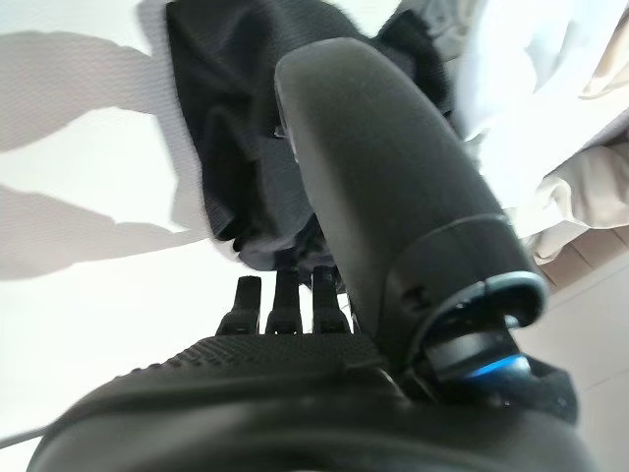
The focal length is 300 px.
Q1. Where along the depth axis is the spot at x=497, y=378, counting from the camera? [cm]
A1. 5.1

